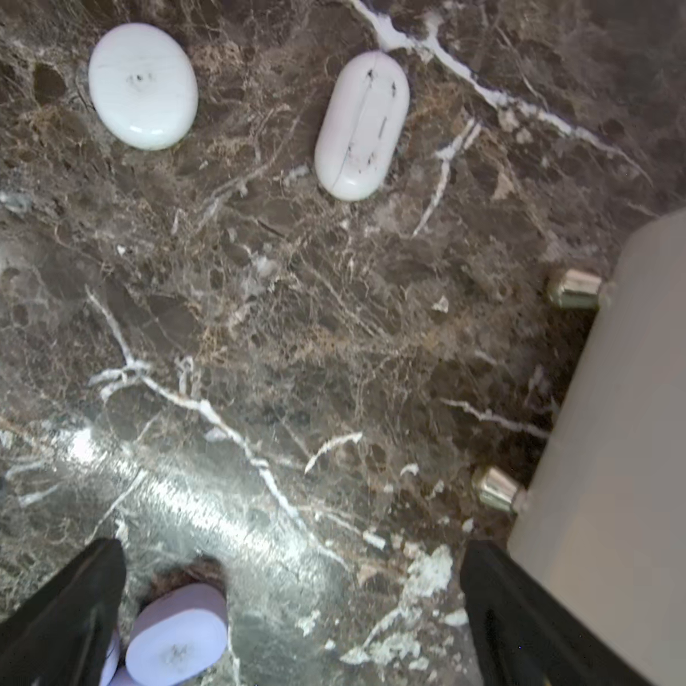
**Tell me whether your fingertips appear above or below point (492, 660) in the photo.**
above

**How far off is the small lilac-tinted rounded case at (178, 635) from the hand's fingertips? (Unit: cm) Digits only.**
17.3

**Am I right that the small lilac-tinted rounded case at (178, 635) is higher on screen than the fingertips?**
no

